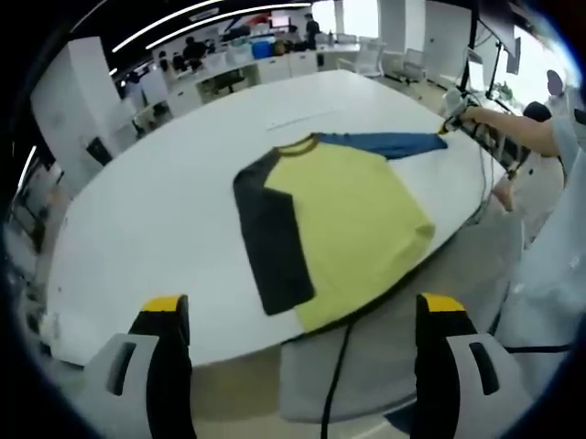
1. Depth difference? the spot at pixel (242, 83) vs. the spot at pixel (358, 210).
Estimated 225.9 centimeters.
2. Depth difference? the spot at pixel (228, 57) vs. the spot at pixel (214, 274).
Estimated 131.1 centimeters.
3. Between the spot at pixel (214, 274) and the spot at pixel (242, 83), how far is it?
338.8 centimeters
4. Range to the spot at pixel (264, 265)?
Around 32.7 centimeters.
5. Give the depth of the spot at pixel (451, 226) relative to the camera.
Roughly 32.9 centimeters from the viewpoint.
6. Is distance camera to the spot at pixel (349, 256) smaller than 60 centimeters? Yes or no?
Yes
